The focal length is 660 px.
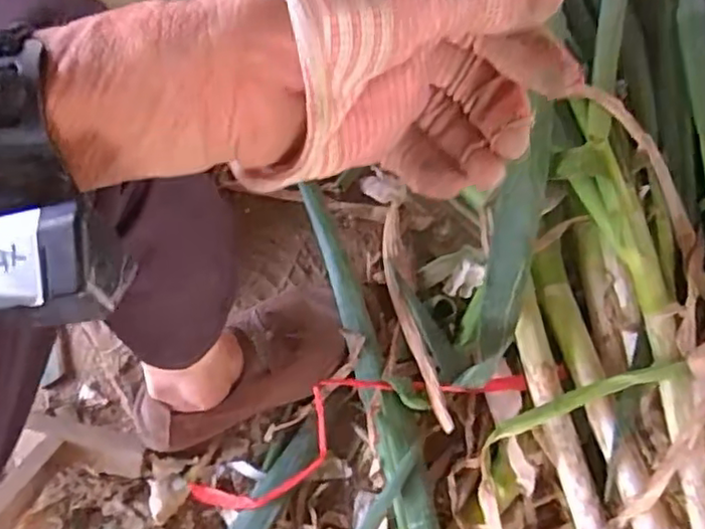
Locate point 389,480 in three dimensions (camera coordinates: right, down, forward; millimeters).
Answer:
(33, 193, 592)

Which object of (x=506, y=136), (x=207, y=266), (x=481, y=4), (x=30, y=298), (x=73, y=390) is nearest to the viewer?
(x=30, y=298)

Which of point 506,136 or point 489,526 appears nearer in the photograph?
point 506,136

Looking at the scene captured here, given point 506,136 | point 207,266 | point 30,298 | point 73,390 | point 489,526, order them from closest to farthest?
point 30,298
point 506,136
point 207,266
point 489,526
point 73,390

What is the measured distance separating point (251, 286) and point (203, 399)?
147 mm

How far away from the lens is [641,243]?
0.587 meters

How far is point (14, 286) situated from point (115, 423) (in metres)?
0.490

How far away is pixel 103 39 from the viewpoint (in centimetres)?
19.6

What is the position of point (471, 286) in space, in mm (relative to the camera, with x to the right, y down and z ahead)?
(118, 22, 659)

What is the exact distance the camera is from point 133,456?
2.020 feet

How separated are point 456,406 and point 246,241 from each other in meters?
0.274

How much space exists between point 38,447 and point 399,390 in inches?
12.85

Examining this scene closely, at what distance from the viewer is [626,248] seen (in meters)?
0.586

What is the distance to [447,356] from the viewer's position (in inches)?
25.54

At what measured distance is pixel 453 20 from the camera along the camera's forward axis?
218 millimetres

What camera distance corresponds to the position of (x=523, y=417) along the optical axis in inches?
23.10

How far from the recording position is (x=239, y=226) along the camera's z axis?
2.299ft

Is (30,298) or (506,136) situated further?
(506,136)

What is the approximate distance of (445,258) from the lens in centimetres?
67.4

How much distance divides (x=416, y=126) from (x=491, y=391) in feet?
1.324

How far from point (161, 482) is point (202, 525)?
0.056m

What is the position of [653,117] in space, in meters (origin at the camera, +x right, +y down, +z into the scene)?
(0.294, -0.144, 0.646)

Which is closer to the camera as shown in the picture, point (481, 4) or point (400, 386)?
point (481, 4)
